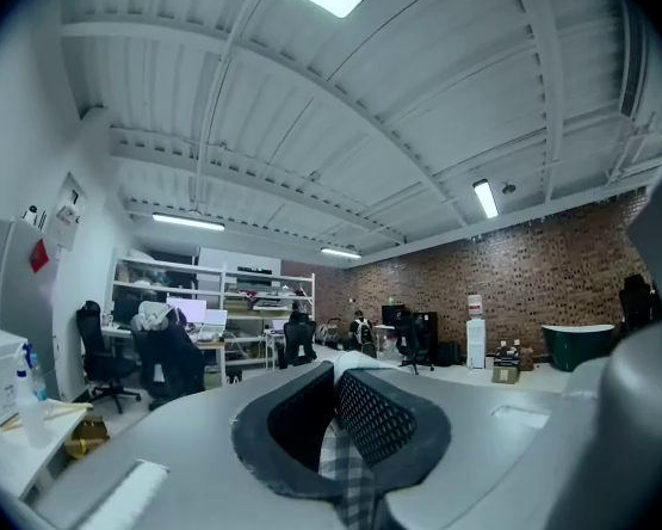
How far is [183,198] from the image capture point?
2.366 m

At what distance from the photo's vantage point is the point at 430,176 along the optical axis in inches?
78.06

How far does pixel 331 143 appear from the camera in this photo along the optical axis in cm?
169.3

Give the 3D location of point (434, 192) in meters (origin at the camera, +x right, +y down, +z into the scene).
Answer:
(1.423, -0.993, 2.184)

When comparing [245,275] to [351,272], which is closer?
[245,275]

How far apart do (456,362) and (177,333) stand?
4144 mm

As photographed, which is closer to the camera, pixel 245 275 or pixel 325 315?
pixel 245 275

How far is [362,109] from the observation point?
4.115 ft

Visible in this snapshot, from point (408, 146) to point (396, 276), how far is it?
10.329ft

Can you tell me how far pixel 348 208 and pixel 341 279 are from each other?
3.187 meters

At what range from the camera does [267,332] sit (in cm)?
303.9

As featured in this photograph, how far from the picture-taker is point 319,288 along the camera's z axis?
670.7 cm

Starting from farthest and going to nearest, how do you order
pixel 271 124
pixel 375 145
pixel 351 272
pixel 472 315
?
pixel 351 272 → pixel 472 315 → pixel 375 145 → pixel 271 124

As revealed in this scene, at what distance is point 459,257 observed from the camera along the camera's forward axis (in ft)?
10.401

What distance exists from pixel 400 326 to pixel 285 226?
9.671 feet

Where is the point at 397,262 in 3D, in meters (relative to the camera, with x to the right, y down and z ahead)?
(1.657, -0.076, 4.316)

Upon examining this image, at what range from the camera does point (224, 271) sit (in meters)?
2.945

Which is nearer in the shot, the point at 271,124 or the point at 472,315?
the point at 271,124

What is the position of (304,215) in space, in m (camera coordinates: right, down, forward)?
(-0.485, -0.923, 3.254)

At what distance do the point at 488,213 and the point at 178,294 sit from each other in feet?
16.852

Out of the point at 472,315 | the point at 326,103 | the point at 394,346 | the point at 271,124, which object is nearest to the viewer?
the point at 326,103

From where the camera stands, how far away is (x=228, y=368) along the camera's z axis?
261.1cm

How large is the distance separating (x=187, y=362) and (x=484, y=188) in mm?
3533
